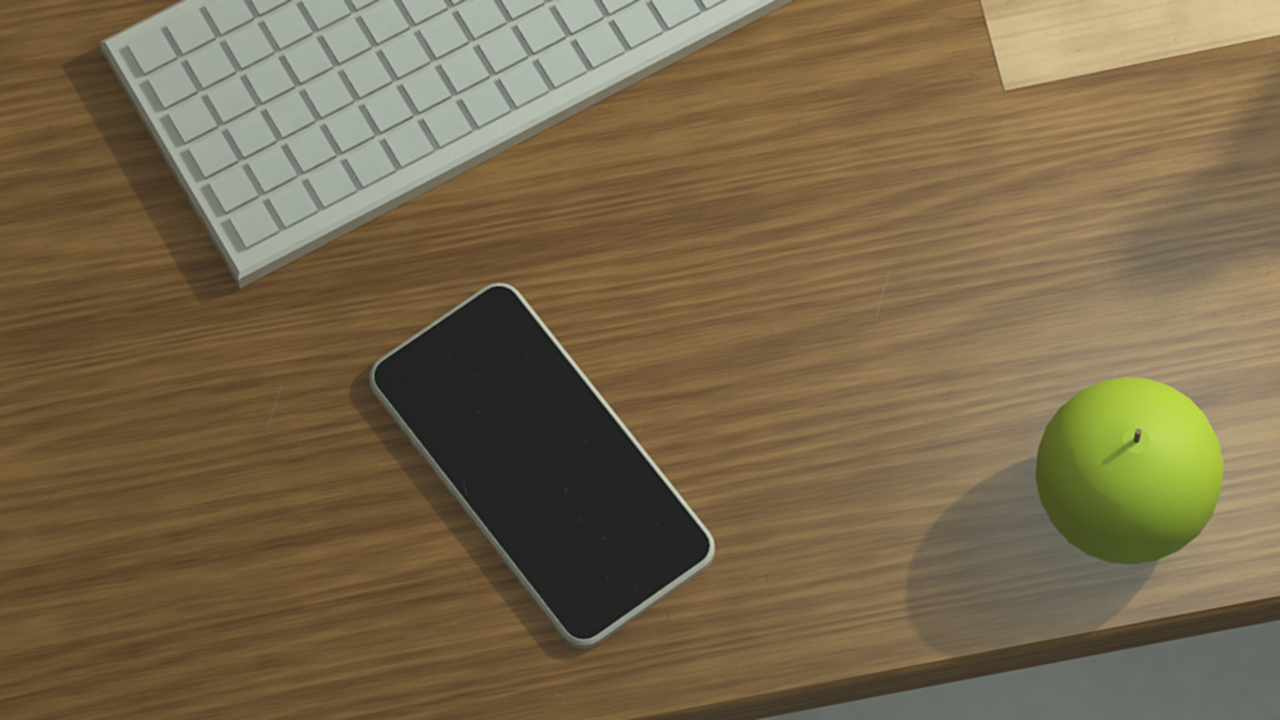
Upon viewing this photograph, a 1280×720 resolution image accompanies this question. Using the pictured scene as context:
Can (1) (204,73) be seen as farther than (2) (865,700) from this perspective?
No

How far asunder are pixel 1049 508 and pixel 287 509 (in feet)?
1.059

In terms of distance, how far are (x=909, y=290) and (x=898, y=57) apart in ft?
0.364

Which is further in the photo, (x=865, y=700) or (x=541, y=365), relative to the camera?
(x=865, y=700)

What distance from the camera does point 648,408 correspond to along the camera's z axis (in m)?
2.106

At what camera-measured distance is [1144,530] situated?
2.024 meters

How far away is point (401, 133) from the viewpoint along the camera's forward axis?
7.008 ft

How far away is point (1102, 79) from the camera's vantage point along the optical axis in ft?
7.088

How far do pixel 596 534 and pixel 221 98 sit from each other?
0.258m

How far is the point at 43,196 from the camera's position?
214.5 centimetres

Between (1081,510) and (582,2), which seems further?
(582,2)

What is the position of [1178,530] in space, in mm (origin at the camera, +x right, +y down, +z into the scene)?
(222, 70, 2029)

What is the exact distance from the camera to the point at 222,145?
213.5 cm

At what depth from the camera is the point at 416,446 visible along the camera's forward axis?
2094 millimetres

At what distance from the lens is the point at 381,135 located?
2139 millimetres

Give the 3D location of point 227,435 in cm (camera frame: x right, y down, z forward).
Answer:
(-17.6, 3.2, 210.3)

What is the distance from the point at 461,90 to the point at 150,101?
13.6cm

